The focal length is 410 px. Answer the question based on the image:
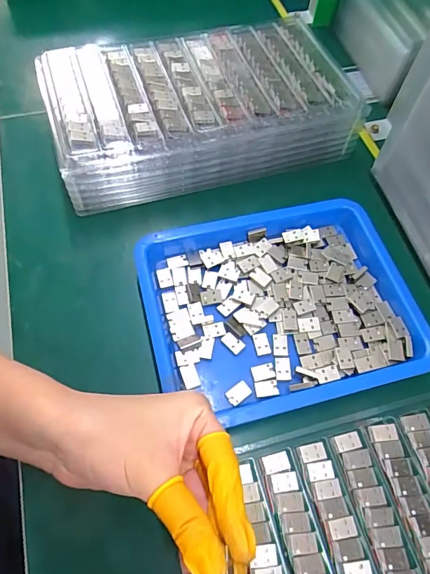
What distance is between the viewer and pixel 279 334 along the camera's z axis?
339 millimetres

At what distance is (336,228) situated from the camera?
39.5cm

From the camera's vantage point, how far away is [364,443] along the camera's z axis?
11.90 inches

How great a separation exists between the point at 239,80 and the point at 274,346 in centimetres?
26.4

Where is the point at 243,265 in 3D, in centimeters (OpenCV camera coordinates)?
(2.5, -1.9, 36.7)

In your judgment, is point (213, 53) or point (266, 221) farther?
point (213, 53)

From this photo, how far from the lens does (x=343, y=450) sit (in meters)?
0.299

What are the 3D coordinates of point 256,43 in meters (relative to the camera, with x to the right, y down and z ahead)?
(0.045, -0.262, 0.441)

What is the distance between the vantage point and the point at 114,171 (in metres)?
0.367

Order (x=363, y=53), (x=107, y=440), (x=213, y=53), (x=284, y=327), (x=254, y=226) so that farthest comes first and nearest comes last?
(x=363, y=53)
(x=213, y=53)
(x=254, y=226)
(x=284, y=327)
(x=107, y=440)

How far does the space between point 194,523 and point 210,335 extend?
162mm

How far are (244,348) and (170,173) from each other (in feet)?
0.577

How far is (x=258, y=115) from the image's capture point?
393 millimetres

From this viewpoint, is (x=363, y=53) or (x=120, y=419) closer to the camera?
(x=120, y=419)

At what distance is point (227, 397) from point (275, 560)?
10.8cm

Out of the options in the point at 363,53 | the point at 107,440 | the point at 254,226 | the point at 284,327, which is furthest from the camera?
the point at 363,53

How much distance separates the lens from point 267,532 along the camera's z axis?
0.273 m

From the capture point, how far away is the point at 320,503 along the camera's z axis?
282 mm

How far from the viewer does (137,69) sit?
428mm

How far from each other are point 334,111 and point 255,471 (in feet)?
1.087

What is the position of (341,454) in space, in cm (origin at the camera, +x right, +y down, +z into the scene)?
(9.2, 12.1, 29.8)

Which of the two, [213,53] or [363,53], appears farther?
[363,53]

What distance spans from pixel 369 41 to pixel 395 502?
1.754 ft
